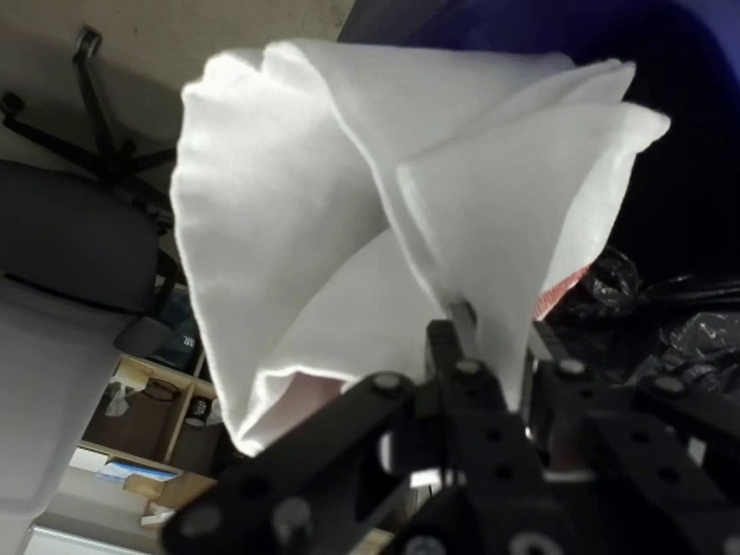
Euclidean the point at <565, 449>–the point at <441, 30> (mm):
184
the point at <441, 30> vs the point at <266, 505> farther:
point at <441, 30>
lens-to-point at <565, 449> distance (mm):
116
